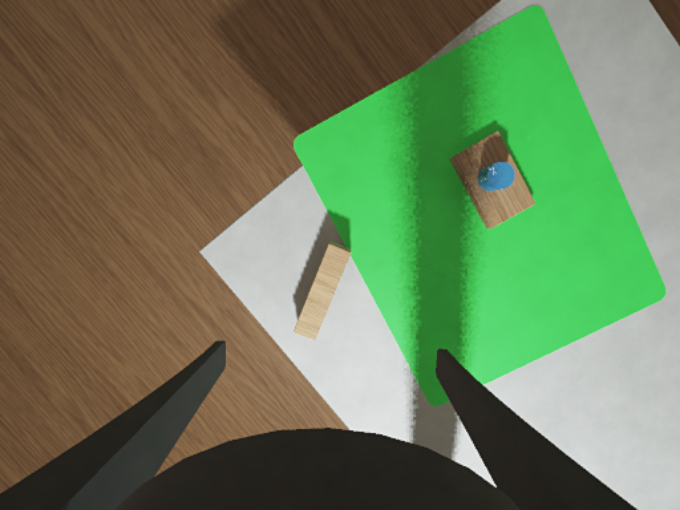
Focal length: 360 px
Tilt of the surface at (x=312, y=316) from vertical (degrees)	90
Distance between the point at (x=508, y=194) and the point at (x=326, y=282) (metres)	0.30
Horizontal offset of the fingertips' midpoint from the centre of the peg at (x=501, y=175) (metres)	0.25
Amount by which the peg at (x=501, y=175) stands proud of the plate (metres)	0.04
